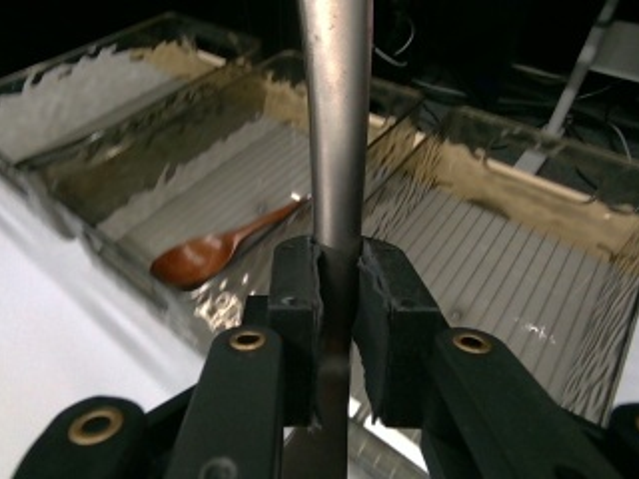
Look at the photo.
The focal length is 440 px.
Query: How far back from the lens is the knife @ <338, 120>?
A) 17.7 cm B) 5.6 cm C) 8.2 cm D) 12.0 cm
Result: C)
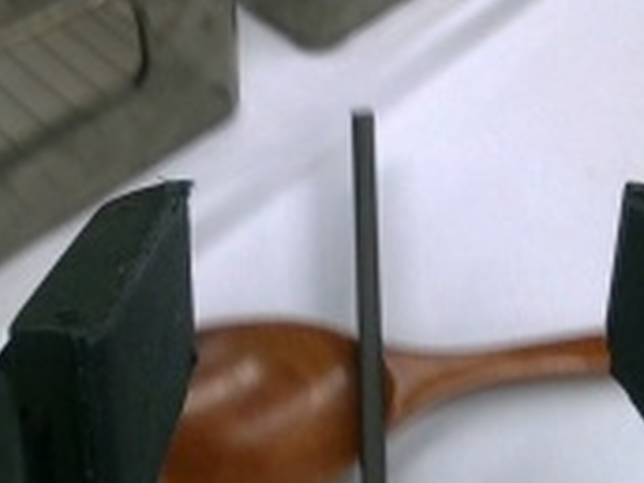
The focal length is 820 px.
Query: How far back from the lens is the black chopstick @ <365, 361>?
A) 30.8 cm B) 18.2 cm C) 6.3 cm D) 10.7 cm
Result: B)
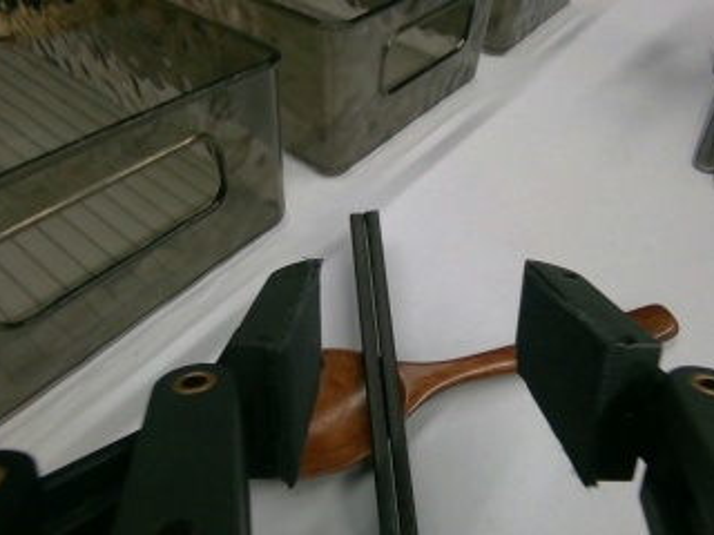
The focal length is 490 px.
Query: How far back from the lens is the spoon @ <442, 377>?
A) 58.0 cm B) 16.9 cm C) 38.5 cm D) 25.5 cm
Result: B)
